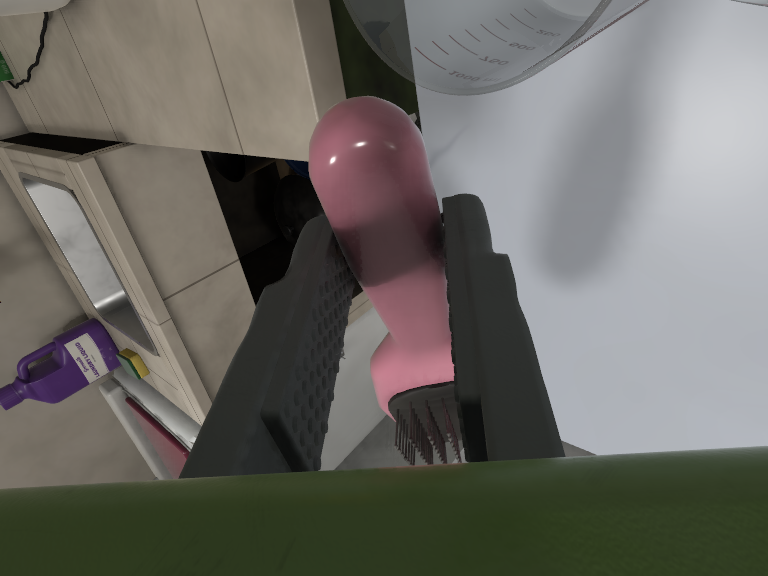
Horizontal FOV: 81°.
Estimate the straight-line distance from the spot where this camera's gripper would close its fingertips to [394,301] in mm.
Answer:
28

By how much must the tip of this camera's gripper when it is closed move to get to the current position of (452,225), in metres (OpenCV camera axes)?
(0.012, 0.008, -0.033)

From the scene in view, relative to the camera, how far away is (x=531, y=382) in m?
0.068

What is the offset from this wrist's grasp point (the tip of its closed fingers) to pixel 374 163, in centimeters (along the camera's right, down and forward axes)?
(-0.6, -0.3, -5.1)

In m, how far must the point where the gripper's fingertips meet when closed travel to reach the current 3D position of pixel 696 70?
0.207

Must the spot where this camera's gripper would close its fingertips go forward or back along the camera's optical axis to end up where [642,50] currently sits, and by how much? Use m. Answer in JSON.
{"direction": "forward", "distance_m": 0.104}

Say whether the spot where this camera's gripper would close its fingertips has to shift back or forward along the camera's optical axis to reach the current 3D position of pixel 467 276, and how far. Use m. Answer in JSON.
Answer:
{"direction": "back", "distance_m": 0.052}

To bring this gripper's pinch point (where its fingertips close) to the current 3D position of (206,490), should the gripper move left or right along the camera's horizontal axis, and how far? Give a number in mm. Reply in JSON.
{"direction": "left", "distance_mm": 25}

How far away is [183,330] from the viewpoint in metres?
0.963

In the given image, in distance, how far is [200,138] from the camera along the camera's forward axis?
64.7 centimetres

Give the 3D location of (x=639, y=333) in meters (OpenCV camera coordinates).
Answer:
(0.187, 0.033, 0.331)

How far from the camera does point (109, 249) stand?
863 millimetres

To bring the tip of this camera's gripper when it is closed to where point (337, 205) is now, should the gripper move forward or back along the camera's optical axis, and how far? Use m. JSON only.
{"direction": "back", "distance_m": 0.042}

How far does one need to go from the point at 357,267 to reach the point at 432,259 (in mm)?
21

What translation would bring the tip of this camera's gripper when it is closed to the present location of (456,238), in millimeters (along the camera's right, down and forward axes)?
(13, 11, -38)

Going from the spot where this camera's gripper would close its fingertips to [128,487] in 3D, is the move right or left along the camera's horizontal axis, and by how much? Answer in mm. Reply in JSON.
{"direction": "left", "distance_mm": 35}

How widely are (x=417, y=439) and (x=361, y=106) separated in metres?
0.160

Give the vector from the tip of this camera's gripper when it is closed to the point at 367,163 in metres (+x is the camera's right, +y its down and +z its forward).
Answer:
(-0.008, -0.003, -0.051)

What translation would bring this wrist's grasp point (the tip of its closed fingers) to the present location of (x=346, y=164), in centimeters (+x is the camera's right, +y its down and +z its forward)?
(-1.2, -0.2, -5.1)

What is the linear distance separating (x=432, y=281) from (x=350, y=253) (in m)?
0.027
